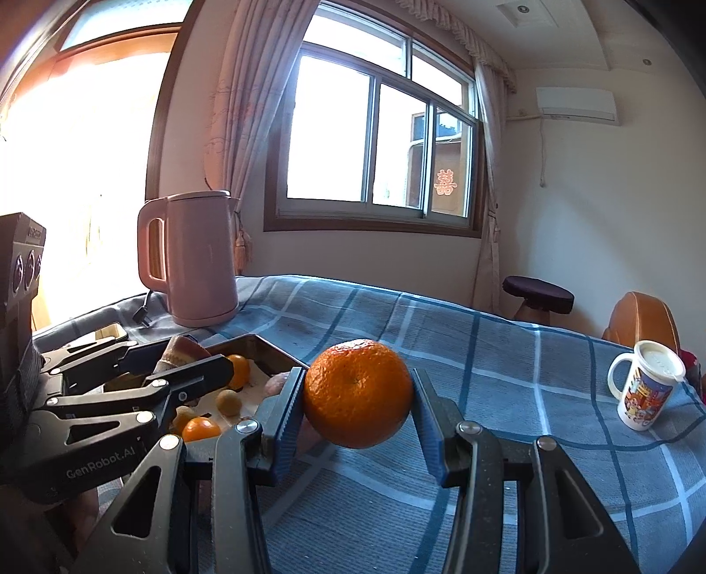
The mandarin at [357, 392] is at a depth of 9.4 cm.
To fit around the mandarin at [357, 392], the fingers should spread 4.4 cm.
